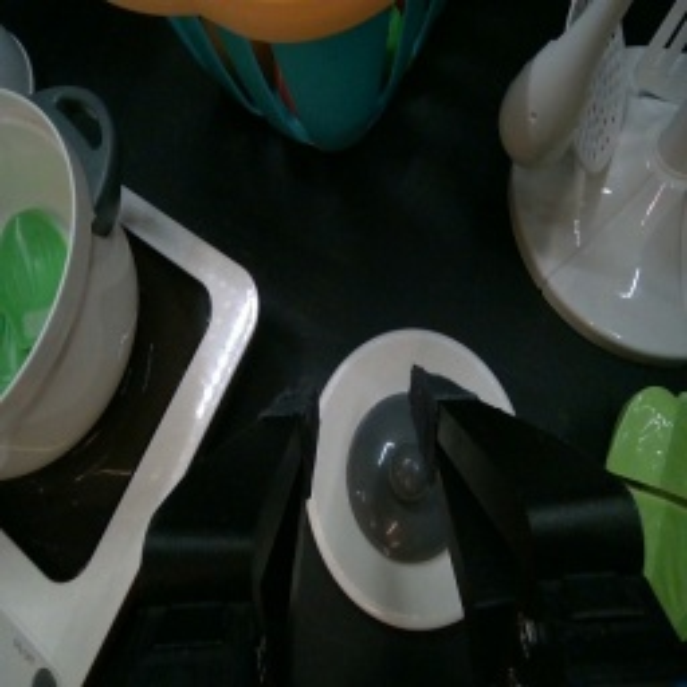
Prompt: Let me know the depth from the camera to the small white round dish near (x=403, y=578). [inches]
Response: 7.2 in

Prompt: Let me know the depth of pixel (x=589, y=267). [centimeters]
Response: 20.6 cm

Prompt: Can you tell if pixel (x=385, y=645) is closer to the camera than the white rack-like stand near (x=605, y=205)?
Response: Yes

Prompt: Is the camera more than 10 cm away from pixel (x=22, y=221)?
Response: Yes

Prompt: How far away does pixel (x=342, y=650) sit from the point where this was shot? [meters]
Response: 0.181 m

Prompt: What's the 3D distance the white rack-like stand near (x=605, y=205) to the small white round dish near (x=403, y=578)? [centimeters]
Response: 16.7 cm

